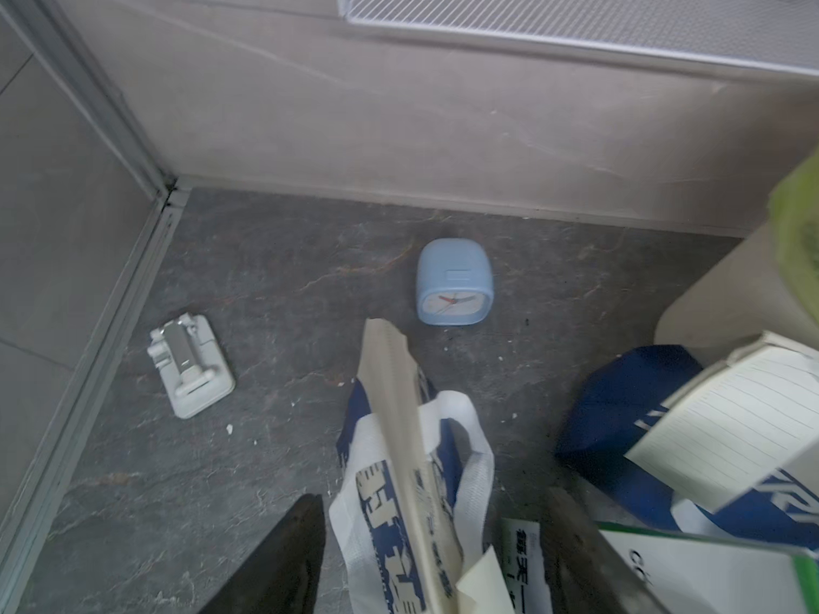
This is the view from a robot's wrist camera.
(1) To reach where the light blue clock sits, must the lined receipt move closer to the camera or farther from the camera?
Solution: Farther.
(2) Is the light blue clock skinnier than 70 mm?
Solution: No.
(3) Which direction, right or left, would a robot push the lined receipt to get it to the light blue clock?
Solution: Left.
(4) The lined receipt doesn't move. Which direction in the frame, up or down, does the light blue clock have to travel to reach it?
Solution: Down.
